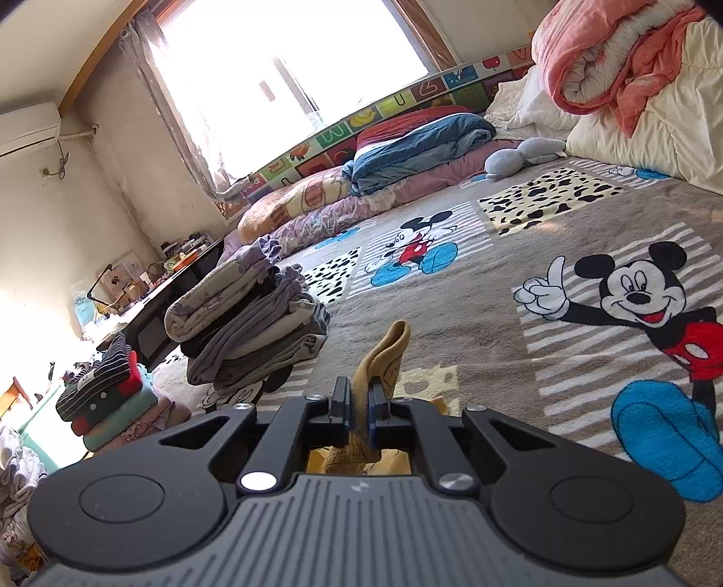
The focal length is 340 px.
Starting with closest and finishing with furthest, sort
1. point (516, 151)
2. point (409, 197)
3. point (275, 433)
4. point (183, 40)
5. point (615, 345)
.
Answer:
point (275, 433)
point (615, 345)
point (516, 151)
point (409, 197)
point (183, 40)

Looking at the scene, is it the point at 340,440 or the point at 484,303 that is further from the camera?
the point at 484,303

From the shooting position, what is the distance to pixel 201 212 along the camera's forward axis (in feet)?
6.351

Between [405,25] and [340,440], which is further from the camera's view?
[405,25]

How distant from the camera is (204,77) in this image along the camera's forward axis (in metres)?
1.507

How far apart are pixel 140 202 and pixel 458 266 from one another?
234.8 cm

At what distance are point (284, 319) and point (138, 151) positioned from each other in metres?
2.103

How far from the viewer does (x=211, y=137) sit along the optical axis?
5.262 ft

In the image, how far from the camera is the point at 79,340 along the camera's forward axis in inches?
55.85

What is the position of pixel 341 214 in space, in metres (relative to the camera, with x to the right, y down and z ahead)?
(-0.061, -0.346, 1.260)

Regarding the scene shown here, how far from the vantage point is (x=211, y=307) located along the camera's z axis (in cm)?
56.4

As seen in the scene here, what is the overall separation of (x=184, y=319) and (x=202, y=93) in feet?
5.636

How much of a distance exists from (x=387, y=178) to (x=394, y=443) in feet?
3.948

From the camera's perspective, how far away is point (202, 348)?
0.570 m

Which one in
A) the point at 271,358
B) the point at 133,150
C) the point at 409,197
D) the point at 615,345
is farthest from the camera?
the point at 133,150

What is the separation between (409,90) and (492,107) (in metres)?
0.407

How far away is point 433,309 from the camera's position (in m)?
0.478

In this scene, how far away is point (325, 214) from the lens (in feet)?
4.277

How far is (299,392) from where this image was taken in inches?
18.68

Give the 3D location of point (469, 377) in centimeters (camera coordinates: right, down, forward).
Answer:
(11.8, 7.6, 33.6)

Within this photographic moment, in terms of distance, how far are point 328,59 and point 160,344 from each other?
1969 millimetres

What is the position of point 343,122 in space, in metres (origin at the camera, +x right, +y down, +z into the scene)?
(-0.070, -0.894, 1.485)

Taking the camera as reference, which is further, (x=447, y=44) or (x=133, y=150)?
(x=133, y=150)
